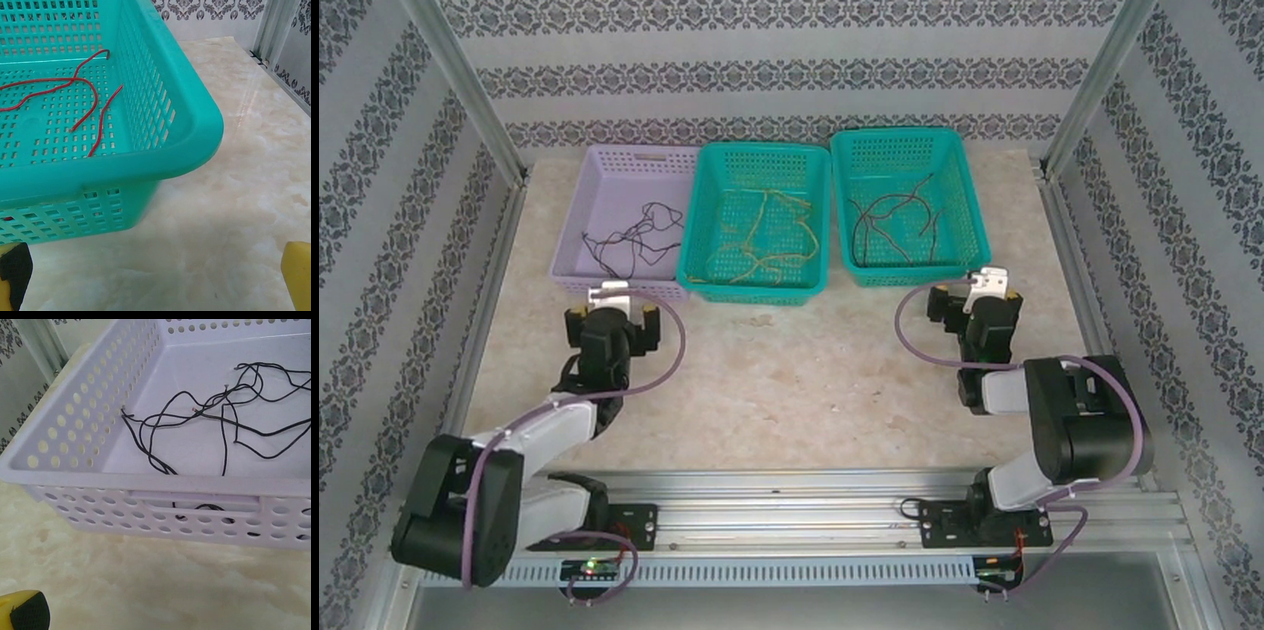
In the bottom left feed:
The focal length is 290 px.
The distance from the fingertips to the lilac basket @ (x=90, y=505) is 0.123 meters.
